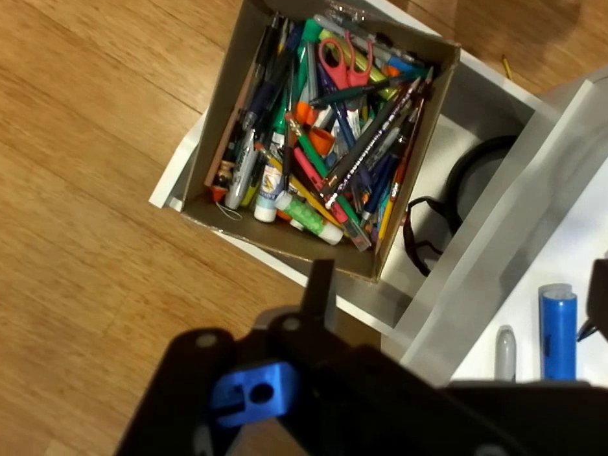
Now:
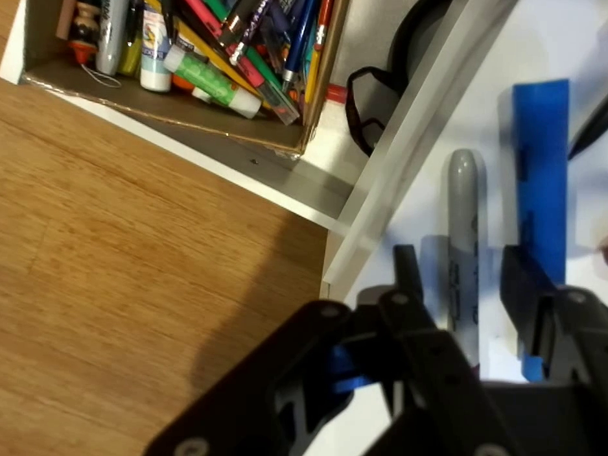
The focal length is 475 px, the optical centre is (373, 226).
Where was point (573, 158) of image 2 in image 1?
[580, 341]
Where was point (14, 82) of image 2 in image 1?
[159, 206]
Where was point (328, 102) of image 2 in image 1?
hidden
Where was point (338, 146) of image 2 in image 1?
[394, 259]
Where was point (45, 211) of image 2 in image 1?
[127, 283]
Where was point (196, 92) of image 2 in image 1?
[293, 222]
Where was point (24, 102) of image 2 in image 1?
[127, 191]
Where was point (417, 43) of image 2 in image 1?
[466, 181]
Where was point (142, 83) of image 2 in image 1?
[255, 215]
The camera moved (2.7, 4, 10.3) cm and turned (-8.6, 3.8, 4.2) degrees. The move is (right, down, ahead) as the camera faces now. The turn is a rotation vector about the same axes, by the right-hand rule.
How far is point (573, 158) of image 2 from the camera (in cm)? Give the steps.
Match in image 1: (580, 341)
Lens distortion: small
Corrected for the turn = (580, 341) rotated by (8.6, -3.8, -4.2) degrees = (544, 252)
Shift in y = 252 - 158 = 94 px
Pixels from centre = 252 - 226 = 26 px
Depth = (focal length × move down - pixels from centre × move ahead) / shift = (475 × 4 - 26 × 10.3) / 94 = (1900 - 267.8) / 94 = 1632.2 / 94 = 17.4 cm
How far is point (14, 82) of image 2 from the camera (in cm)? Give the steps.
Match in image 1: (159, 206)
Lens distortion: small
Corrected for the turn = (159, 206) rotated by (8.6, -3.8, -4.2) degrees = (112, 150)
Shift in x = 112 - 14 = 98 px
Pixels from centre = 112 - 373 = -261 px
Depth = (focal length × move right - pixels from centre × move ahead) / shift = (475 × 2.7 - (-261) × 10.3) / 98 = (1282.5 - (-2688.3)) / 98 = 3970.8 / 98 = 40.5 cm
